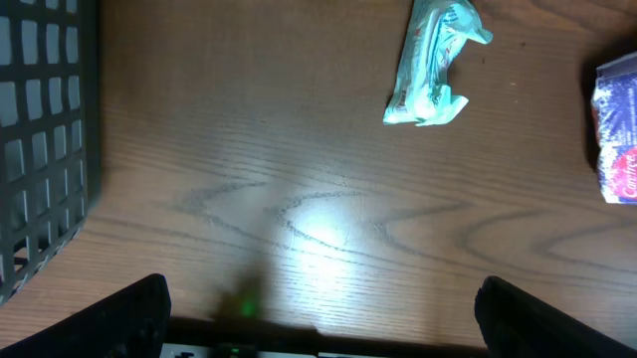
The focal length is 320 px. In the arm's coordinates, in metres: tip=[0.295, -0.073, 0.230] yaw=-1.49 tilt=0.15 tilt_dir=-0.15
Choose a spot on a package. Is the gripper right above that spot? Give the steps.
Package: pixel (615, 86)
Going straight down, the gripper lands at: (312, 140)
Offset right in the image ≈ 0.273 m
Offset up in the image ≈ 0.057 m
Image right, in the arm's axes = (cos(yaw), sin(yaw)) = (cos(-1.49), sin(-1.49)) = (0.081, -0.997)
Image up, in the arm's axes = (-sin(yaw), cos(yaw)) = (0.997, 0.081)
Move = offset right × image right + offset up × image up = 0.273 × (0.081, -0.997) + 0.057 × (0.997, 0.081) = (0.079, -0.268) m
New position = tip + move = (0.295, -0.073) + (0.079, -0.268) = (0.374, -0.341) m
Length of the move = √(0.079² + (-0.268)²) = 0.279 m
Lined up (within 0.02 m)? 0.279 ≥ 0.02, so no
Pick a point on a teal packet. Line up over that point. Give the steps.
Teal packet: pixel (445, 24)
Going straight down, the gripper lands at: (312, 140)
Offset right in the image ≈ 0.101 m
Offset up in the image ≈ 0.101 m
Image right, in the arm's axes = (cos(yaw), sin(yaw)) = (cos(-1.49), sin(-1.49)) = (0.081, -0.997)
Image up, in the arm's axes = (-sin(yaw), cos(yaw)) = (0.997, 0.081)
Move = offset right × image right + offset up × image up = 0.101 × (0.081, -0.997) + 0.101 × (0.997, 0.081) = (0.109, -0.093) m
New position = tip + move = (0.295, -0.073) + (0.109, -0.093) = (0.404, -0.166) m
Length of the move = √(0.109² + (-0.093)²) = 0.143 m
Already lined up (within 0.02 m)? 0.143 ≥ 0.02, so no
